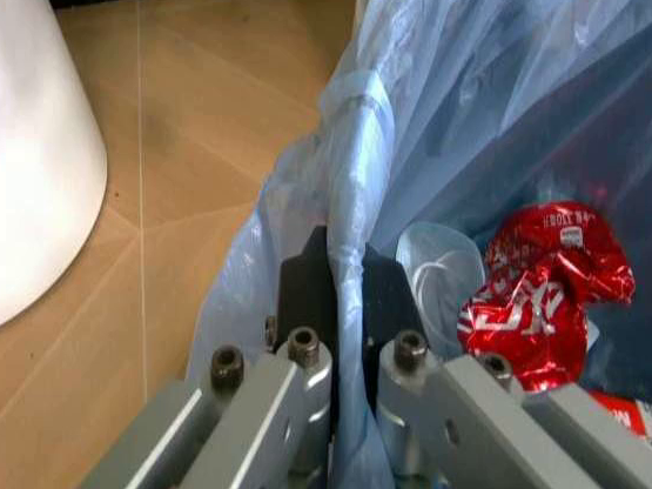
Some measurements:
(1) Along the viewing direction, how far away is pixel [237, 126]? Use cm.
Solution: 62.5 centimetres
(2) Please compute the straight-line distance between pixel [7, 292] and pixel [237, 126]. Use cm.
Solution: 35.8 centimetres
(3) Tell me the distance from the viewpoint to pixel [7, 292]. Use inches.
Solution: 17.0 inches
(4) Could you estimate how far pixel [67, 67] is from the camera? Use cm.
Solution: 44.9 centimetres
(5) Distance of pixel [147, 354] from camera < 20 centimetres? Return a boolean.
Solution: false
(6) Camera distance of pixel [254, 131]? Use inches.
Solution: 24.5 inches
